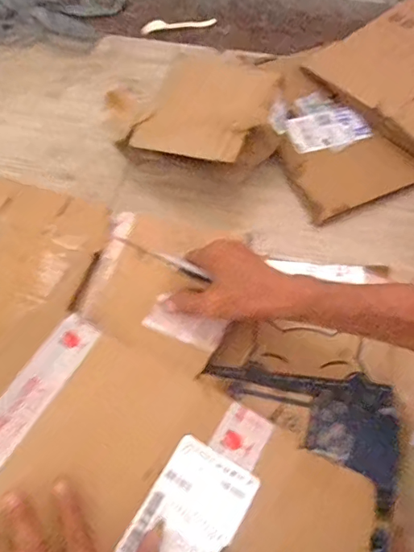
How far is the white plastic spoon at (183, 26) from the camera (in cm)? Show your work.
Edge pixels: (140, 29), (217, 19)
Physical size across the line of sight ≈ 15.5 cm
Size in the image = √((217 - 140)² + (29 - 19)²) = 78 px
Focal length ≈ 460 px
Distance = focal length · physical size / size in the image = 460 · 15.5 / 78 = 91.4 cm
